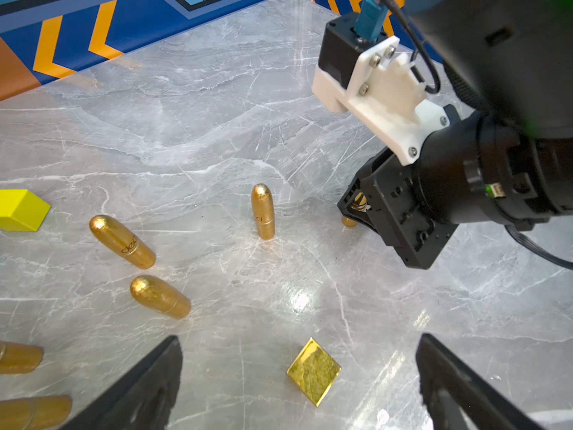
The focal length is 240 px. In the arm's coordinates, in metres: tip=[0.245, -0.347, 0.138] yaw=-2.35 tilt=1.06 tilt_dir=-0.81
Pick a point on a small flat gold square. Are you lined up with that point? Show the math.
Small flat gold square: at (314, 371)
Where the gripper would land if it went straight down: (295, 357)
Error right in the picture ≈ 0.011 m
Error up in the picture ≈ -0.006 m
Picture right, in the arm's axes = (cos(yaw), sin(yaw)) = (cos(-2.35), sin(-2.35)) = (-0.703, -0.711)
Picture up, in the arm's axes = (-sin(yaw), cos(yaw)) = (0.711, -0.703)
Move = error right × picture right + error up × picture up = 0.011 × (-0.703, -0.711) + (-0.006) × (0.711, -0.703) = (-0.012, -0.004) m
New position = tip + move = (0.245, -0.347) + (-0.012, -0.004) = (0.233, -0.351) m
Distance to move = √((-0.012)² + (-0.004)²) = 0.013 m
Lined up (within 0.02 m)? 0.013 < 0.02, so yes
